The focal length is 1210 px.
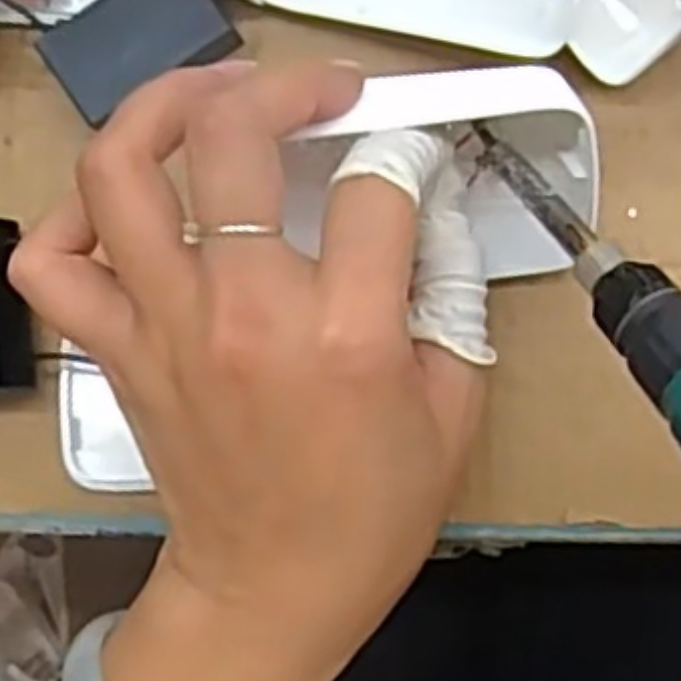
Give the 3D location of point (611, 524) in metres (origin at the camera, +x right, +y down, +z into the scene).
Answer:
(0.075, 0.051, 0.329)

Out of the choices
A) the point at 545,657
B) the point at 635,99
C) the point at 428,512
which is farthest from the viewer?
the point at 545,657

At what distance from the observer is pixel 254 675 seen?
0.293m

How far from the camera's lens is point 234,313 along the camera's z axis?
0.261 meters

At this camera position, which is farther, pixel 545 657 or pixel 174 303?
pixel 545 657

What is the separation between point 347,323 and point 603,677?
278 mm

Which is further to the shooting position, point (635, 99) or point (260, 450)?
point (635, 99)

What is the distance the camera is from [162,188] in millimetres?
269

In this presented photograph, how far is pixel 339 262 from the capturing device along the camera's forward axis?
0.266m

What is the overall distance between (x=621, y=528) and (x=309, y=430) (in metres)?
0.111

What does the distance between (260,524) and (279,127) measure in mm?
89

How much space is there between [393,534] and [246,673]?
51 mm

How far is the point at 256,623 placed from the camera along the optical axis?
0.289 m

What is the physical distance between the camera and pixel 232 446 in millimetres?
271

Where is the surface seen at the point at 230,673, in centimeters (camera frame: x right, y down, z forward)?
(-2.5, 7.9, 29.4)

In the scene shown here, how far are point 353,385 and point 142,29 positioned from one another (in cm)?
13.9

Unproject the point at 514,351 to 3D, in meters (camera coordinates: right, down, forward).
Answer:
(0.049, 0.003, 0.336)

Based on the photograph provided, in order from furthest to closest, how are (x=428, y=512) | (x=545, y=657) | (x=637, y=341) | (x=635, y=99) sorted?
(x=545, y=657), (x=635, y=99), (x=428, y=512), (x=637, y=341)

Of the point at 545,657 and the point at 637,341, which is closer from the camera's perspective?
the point at 637,341

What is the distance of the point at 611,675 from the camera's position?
1.549 feet

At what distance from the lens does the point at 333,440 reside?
0.263 meters

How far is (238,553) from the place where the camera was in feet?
0.929

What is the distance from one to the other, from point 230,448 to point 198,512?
0.077 feet
